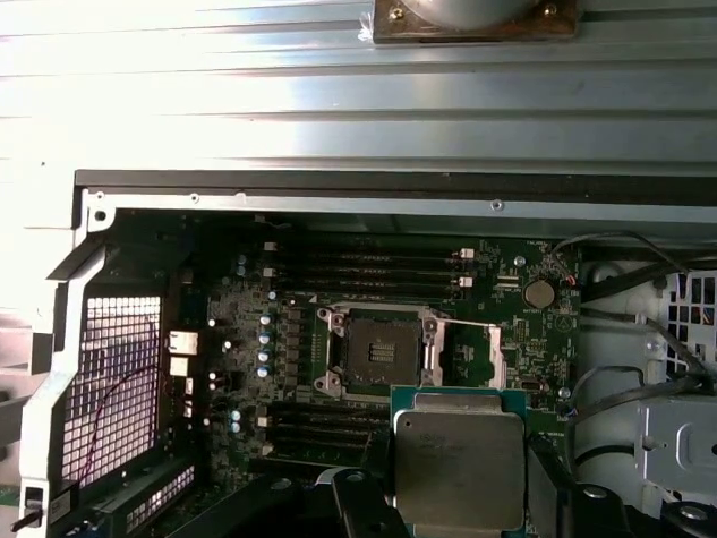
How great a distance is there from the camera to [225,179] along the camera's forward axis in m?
0.21

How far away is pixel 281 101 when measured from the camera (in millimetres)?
378

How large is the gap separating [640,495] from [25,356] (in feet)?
1.72

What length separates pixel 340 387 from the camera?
346mm

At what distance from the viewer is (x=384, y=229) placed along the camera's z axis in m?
0.33

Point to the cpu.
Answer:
(461,468)

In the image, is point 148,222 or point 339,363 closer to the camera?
point 148,222

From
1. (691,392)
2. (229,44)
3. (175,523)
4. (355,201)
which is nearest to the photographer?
(355,201)

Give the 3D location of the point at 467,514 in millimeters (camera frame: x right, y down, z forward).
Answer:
(36, 80, 144)

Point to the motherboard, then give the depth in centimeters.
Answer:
[256, 338], 35.8 centimeters

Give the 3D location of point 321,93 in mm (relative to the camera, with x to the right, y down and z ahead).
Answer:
(-31, -145, 373)

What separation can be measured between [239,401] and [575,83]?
35.9 cm

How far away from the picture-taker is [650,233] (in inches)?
11.41

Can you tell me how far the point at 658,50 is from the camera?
1.090ft

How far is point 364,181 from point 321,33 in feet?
0.79

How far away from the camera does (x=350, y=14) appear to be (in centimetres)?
37.3

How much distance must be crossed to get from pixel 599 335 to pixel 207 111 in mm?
368

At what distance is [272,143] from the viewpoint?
37.7 cm

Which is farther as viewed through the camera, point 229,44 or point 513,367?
point 229,44
